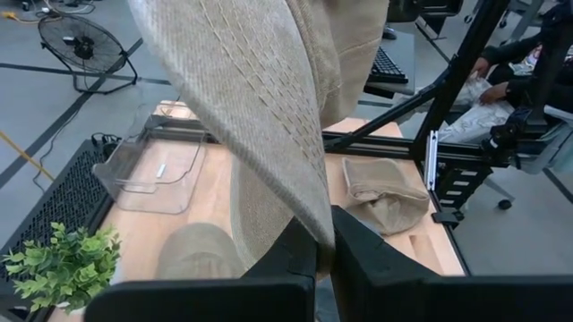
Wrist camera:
point <59, 89> distance to camera: 94.1 inches
d(point <146, 257>, point <481, 200>): 83.3 inches
camera-nearest of point <146, 257> and point <358, 211>: point <146, 257>
more distant of point <281, 173> / point <481, 200>: point <481, 200>
